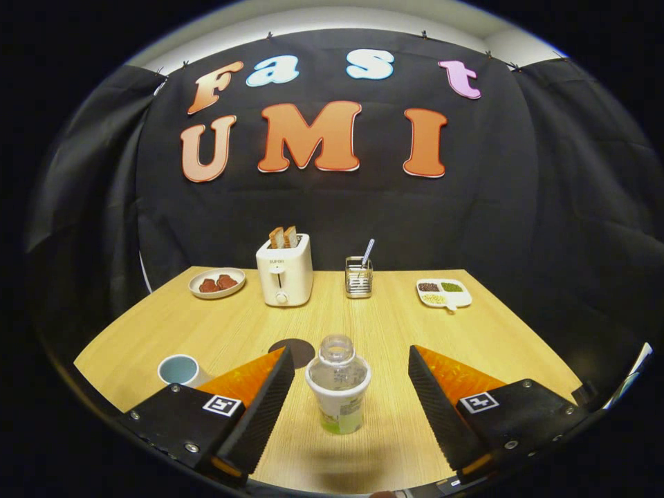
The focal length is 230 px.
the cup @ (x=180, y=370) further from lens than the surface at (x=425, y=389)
yes
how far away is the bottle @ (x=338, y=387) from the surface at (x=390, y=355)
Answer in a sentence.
The distance is about 24.3 cm.
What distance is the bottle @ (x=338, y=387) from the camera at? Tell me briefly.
About 15.5 cm.
